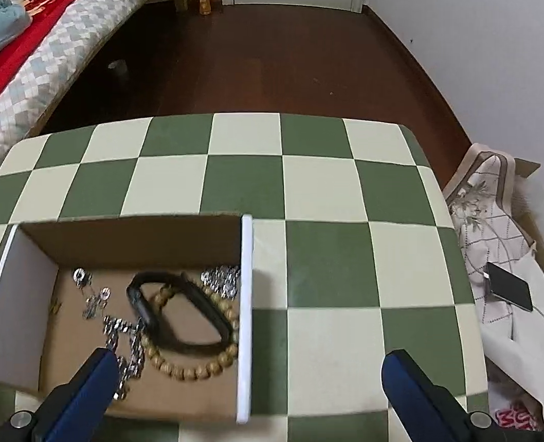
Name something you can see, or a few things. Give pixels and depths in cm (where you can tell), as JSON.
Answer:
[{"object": "phone", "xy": [509, 290], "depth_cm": 50.9}, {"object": "wooden bead bracelet", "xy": [198, 372]}, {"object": "black wristband", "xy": [175, 318], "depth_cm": 22.2}, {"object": "green-and-cream checkered table", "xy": [334, 200], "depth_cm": 29.4}, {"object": "open cardboard box", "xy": [246, 323], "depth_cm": 15.5}]

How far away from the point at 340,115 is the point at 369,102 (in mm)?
187

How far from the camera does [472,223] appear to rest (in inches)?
23.07

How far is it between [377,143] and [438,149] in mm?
881

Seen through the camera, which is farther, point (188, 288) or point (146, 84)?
point (146, 84)

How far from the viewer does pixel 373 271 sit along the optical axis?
0.255 m

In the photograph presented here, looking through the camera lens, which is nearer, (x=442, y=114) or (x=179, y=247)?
(x=179, y=247)

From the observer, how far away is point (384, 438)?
0.589ft

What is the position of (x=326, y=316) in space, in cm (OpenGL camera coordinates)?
(4.2, -7.2, -23.1)

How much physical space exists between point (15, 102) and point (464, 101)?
52.27 inches

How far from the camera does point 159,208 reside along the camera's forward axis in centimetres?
27.9

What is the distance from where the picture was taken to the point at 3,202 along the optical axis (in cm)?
28.0

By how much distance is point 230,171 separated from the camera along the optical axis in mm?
307

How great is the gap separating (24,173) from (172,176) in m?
0.208

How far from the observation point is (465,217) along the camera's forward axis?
0.591 metres

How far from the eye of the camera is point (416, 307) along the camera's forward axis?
0.783 feet

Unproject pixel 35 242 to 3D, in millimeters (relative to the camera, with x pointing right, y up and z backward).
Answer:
(-188, -12, -203)

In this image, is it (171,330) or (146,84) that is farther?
(146,84)
